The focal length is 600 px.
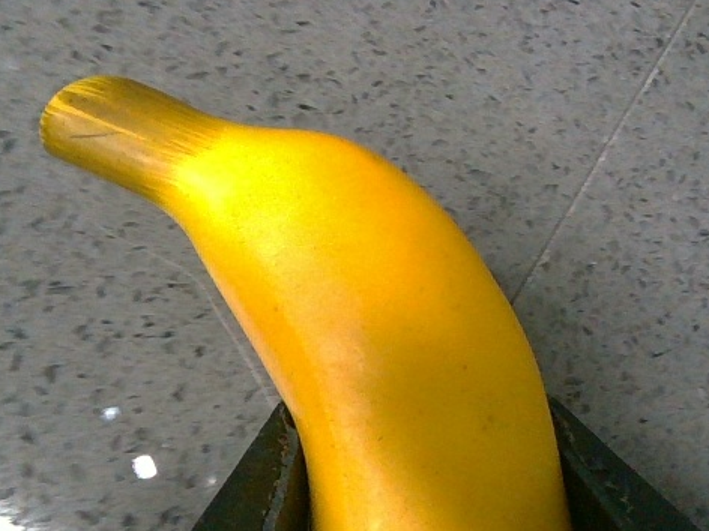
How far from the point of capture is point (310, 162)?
0.087 meters

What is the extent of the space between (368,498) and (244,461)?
0.019m

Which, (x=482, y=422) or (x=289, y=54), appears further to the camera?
(x=289, y=54)

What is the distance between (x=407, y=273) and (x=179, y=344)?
5.1 centimetres

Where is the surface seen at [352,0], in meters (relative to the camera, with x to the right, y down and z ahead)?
(-0.001, -0.061, 0.138)

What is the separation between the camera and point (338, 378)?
0.252 feet

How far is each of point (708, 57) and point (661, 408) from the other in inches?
3.59

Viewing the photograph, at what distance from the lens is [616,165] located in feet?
0.453

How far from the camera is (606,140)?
14.0 centimetres

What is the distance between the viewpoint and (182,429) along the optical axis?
106mm

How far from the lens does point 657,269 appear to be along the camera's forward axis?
0.434 ft

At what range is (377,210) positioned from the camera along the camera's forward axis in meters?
0.084

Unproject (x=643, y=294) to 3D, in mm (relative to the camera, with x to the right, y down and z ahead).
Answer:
(63, 6, 130)

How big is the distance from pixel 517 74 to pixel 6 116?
4.33 inches

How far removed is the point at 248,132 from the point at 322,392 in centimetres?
4.3

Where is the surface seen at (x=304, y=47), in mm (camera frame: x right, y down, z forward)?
(-11, -48, 132)

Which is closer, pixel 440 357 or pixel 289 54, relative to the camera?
pixel 440 357

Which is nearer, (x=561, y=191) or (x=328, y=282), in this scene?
(x=328, y=282)

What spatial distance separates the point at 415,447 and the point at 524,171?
8.0 centimetres

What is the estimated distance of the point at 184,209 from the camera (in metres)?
0.091

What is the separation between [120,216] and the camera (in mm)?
115
